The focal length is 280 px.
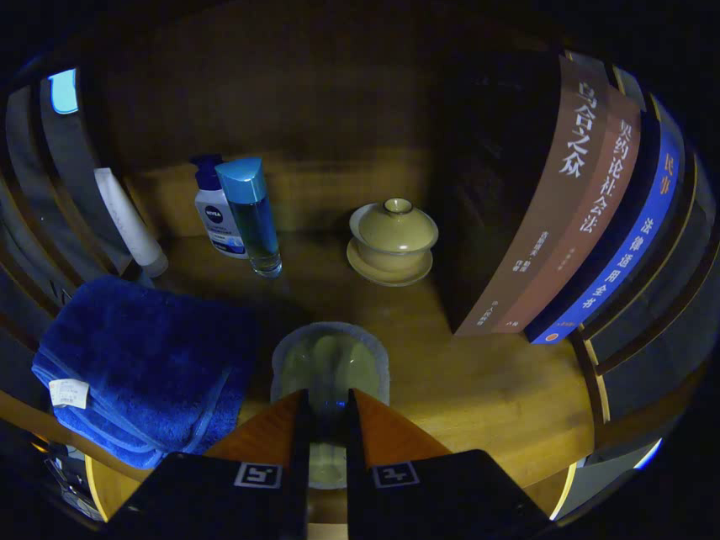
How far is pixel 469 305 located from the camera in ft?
0.671

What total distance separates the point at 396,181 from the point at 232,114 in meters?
0.188

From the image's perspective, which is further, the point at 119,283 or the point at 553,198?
the point at 119,283

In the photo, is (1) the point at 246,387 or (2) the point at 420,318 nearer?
(1) the point at 246,387

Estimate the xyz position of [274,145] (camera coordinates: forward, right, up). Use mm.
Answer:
(241, -81, 145)

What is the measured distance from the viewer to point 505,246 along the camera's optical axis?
0.154 metres

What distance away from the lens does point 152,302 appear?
0.172 meters

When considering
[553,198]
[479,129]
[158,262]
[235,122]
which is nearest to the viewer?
[553,198]

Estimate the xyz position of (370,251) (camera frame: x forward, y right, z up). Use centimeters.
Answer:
(24.7, 1.0, 1.9)

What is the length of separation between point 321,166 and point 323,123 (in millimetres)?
55

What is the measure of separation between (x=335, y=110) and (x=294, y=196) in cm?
12.0

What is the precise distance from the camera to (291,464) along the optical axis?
2.38 inches

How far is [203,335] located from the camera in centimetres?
16.5

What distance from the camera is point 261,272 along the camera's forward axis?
10.77 inches

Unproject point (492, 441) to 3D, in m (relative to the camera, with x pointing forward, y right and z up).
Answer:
(0.159, 0.112, -0.152)

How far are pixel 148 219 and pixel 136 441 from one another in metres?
0.329

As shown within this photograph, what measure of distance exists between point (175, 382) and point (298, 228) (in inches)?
9.69

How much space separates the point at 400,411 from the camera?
183 millimetres

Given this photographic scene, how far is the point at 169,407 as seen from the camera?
11.8 centimetres

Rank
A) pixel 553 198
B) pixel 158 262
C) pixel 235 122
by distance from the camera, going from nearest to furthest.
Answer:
1. pixel 553 198
2. pixel 235 122
3. pixel 158 262

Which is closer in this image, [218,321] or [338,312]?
[218,321]

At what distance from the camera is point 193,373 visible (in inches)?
5.64

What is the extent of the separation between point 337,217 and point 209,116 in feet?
0.648
